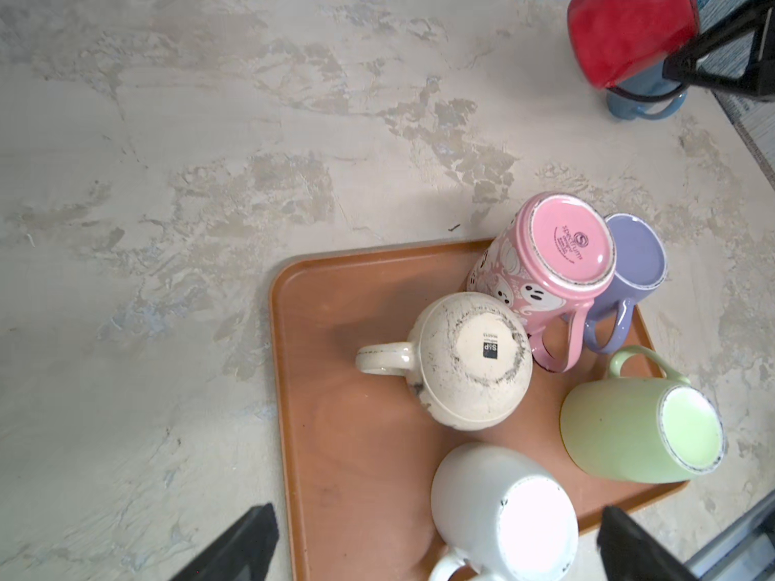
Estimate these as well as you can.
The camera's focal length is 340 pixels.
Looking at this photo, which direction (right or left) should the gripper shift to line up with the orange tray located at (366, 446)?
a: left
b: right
a: left
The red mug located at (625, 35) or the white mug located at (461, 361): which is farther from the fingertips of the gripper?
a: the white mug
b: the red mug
b: the red mug
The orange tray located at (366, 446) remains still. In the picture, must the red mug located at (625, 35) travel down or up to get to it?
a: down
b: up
a: down
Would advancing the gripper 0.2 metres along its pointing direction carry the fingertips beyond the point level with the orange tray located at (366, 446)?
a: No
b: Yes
b: Yes
